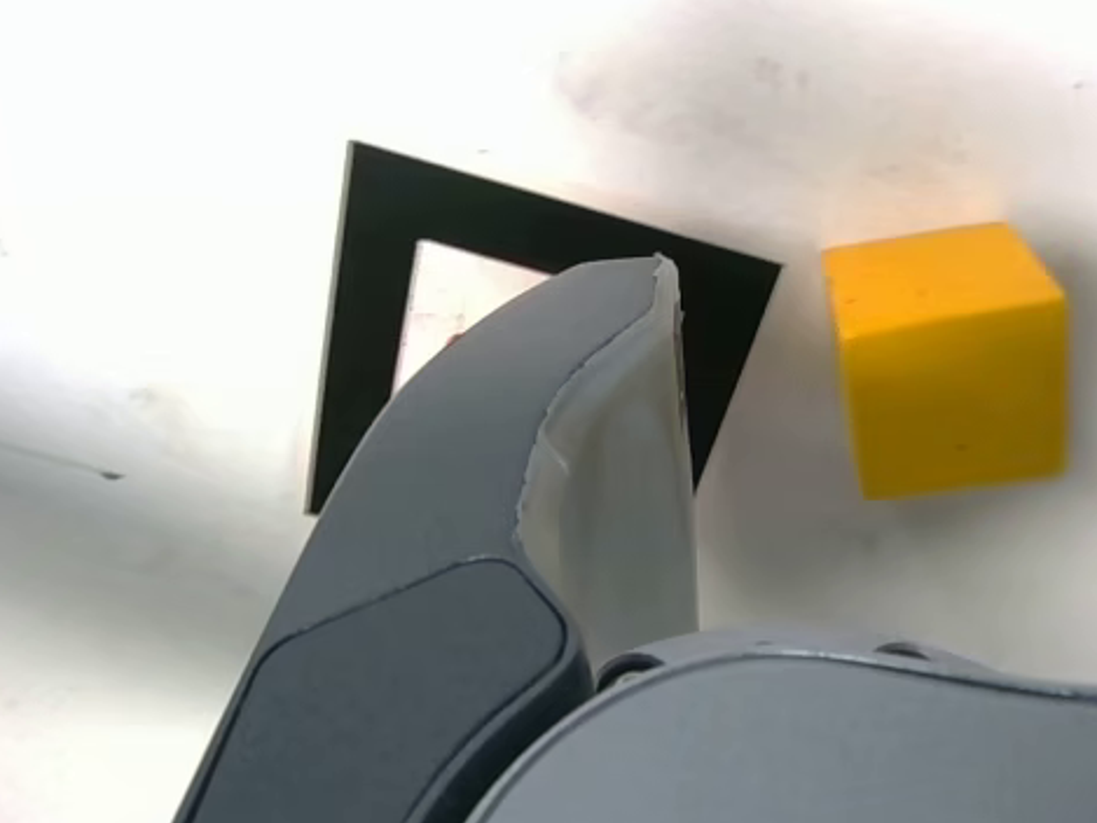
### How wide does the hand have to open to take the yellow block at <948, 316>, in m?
roughly 0.040 meters

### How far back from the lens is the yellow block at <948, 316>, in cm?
The yellow block at <948, 316> sits about 16.4 centimeters away.

